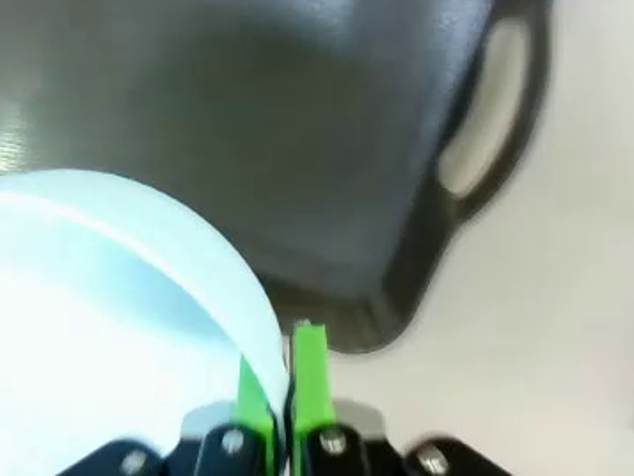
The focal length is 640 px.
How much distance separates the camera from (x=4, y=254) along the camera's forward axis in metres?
0.153

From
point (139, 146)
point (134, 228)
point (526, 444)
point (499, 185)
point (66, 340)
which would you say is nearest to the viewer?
point (134, 228)

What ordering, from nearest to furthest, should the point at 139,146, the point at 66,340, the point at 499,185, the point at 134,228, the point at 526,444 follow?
the point at 134,228 < the point at 66,340 < the point at 499,185 < the point at 139,146 < the point at 526,444

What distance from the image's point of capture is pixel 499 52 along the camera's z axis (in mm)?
276

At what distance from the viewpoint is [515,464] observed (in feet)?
1.307

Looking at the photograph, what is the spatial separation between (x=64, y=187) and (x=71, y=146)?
0.720 feet

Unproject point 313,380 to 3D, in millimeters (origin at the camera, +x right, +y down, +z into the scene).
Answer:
(0, 28, 126)

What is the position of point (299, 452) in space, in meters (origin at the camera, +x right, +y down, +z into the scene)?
(-0.003, 0.038, 0.112)

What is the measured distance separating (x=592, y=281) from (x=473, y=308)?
68 millimetres

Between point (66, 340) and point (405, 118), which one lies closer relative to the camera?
point (66, 340)

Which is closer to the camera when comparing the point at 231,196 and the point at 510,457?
the point at 231,196

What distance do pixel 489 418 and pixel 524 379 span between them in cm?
3.6

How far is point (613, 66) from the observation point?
0.906 feet

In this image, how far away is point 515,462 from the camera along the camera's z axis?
1.307ft

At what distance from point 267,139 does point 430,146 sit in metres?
0.079

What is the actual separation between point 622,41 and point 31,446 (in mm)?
289

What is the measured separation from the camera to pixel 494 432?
0.388 meters

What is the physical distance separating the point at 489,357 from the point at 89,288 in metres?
0.259

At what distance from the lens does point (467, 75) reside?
0.284 metres

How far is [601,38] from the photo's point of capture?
0.888 feet

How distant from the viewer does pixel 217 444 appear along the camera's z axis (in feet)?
0.355

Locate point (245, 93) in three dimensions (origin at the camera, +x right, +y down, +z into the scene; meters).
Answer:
(-0.034, -0.069, 0.301)

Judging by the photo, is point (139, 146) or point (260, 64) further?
point (139, 146)
